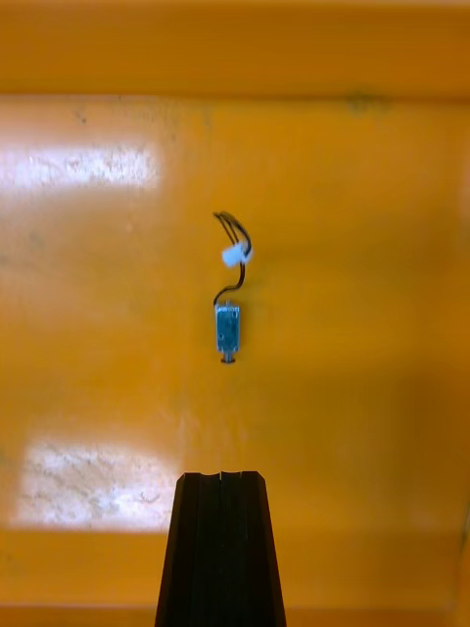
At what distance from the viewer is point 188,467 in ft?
0.649

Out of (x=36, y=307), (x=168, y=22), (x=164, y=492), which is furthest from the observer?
(x=164, y=492)

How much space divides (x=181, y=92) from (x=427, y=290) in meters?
0.139

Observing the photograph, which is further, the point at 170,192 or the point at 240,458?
the point at 240,458

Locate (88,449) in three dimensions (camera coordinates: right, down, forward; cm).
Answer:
(-7.0, 7.4, 19.6)

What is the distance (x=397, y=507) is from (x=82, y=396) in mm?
174

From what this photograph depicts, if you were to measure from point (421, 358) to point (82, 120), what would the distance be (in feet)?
0.614

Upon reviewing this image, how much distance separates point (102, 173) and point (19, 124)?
3.9 centimetres

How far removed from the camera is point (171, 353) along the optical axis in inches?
7.23

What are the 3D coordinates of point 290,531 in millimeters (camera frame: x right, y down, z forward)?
(35, 123, 207)

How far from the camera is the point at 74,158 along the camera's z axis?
0.164 meters

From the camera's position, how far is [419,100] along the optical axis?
0.158m

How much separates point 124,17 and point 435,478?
25.8cm

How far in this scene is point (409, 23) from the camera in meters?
0.150

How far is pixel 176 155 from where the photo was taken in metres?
0.164

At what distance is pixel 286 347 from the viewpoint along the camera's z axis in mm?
183

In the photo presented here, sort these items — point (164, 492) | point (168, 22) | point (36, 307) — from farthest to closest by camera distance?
point (164, 492) > point (36, 307) > point (168, 22)

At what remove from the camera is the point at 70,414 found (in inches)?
7.52

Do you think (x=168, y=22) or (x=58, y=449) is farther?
(x=58, y=449)

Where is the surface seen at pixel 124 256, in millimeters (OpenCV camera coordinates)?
(-45, -22, 173)

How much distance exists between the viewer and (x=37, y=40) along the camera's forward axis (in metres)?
0.153

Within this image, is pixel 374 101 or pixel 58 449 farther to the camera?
pixel 58 449
